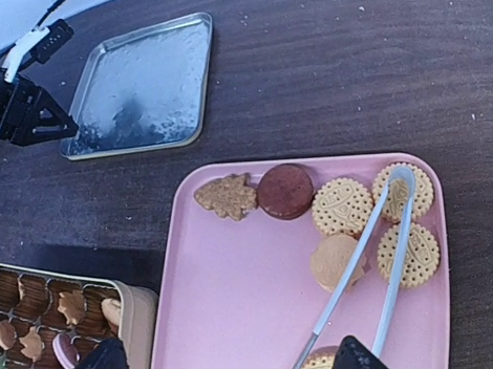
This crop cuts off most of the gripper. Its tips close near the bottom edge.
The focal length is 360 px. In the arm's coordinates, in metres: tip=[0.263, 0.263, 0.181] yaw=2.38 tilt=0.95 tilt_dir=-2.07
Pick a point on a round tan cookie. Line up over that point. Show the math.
Round tan cookie: pixel (423, 254)
Where the gripper would land: (308, 345)
Offset right in the picture: about 0.089 m
Offset up in the picture: about 0.053 m
Picture right, in the arm's axes = (cos(yaw), sin(yaw)) = (cos(2.38), sin(2.38)) = (-0.724, 0.690)
Picture up, in the arm's axes = (-sin(yaw), cos(yaw)) = (-0.690, -0.724)
Move = offset right * picture right + offset up * picture up = 0.089 * (-0.724, 0.690) + 0.053 * (-0.690, -0.724) = (-0.101, 0.023) m
New position = tip + move = (0.263, 0.263) + (-0.101, 0.023) = (0.162, 0.286) m
Distance to move = sqrt((-0.101)^2 + 0.023^2) = 0.104 m
Lined up before the move (within 0.02 m)? 0.104 >= 0.02, so no
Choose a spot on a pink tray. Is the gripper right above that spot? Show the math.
Pink tray: pixel (241, 303)
Where the gripper would land: (308, 345)
Offset right in the picture: about -0.049 m
Offset up in the picture: about 0.036 m
Picture right, in the arm's axes = (cos(yaw), sin(yaw)) = (cos(2.38), sin(2.38)) = (-0.724, 0.690)
Picture up, in the arm's axes = (-sin(yaw), cos(yaw)) = (-0.690, -0.724)
Move = offset right * picture right + offset up * picture up = -0.049 * (-0.724, 0.690) + 0.036 * (-0.690, -0.724) = (0.011, -0.060) m
New position = tip + move = (0.263, 0.263) + (0.011, -0.060) = (0.274, 0.203) m
Distance to move = sqrt(0.011^2 + (-0.060)^2) = 0.061 m
Lined up (within 0.02 m)? 0.061 >= 0.02, so no
